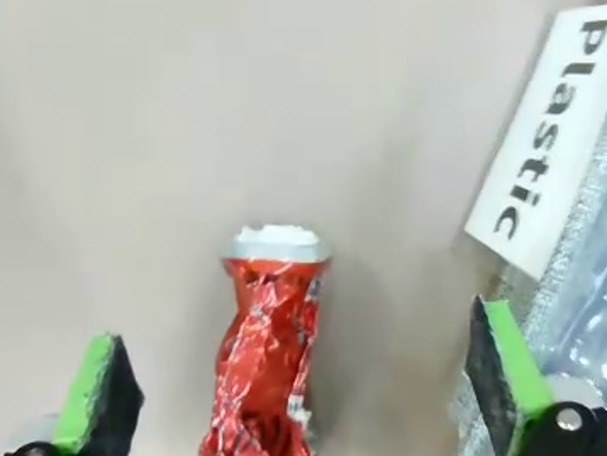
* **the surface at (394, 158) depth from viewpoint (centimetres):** 28
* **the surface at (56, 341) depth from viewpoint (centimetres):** 32
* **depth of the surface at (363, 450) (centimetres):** 29
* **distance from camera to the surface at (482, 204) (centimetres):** 27
